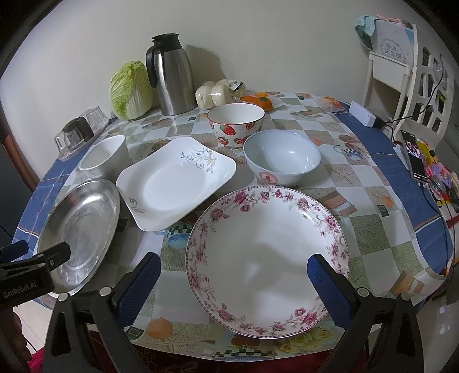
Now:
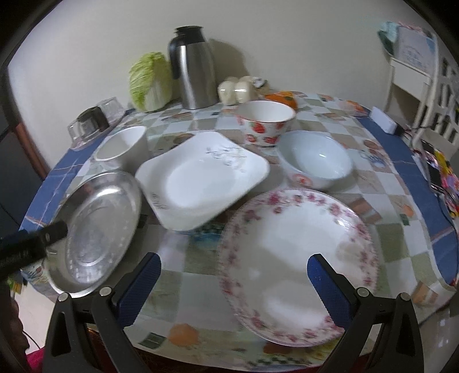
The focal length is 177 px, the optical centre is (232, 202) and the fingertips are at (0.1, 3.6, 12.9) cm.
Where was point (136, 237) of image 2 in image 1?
[115, 240]
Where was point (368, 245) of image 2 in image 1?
[339, 237]
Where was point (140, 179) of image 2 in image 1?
[120, 186]
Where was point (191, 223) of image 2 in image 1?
[163, 224]
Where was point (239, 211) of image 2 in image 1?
[207, 210]
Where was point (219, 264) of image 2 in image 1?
[187, 260]
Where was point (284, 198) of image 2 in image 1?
[251, 196]
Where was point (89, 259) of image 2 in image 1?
[77, 263]
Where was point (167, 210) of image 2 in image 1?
[144, 213]
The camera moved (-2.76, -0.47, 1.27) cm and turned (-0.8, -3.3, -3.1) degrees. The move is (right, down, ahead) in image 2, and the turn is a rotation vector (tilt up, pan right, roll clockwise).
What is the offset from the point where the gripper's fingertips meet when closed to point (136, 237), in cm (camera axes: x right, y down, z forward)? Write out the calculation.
In image 1: (115, 240)
Lens distortion: too large to triangulate
Depth by eye ≈ 21.7 cm
Right of the camera ≈ -13.5 cm
Down from the camera ≈ 4.9 cm
From the fingertips = (right, down, depth) - fingertips = (-13.5, 4.9, 21.7) - (0.1, 3.6, 12.9) = (-13.6, 1.3, 8.8) cm
Between the fingers? no
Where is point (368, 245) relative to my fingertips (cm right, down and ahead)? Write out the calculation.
In image 1: (339, 237)
Lens distortion: too large to triangulate
Depth by eye ≈ 15.7 cm
Right of the camera ≈ 15.9 cm
Down from the camera ≈ 5.0 cm
From the fingertips = (right, down, depth) - fingertips = (15.9, 5.0, 15.7) - (0.1, 3.6, 12.9) = (15.8, 1.4, 2.8) cm
Between the fingers? no
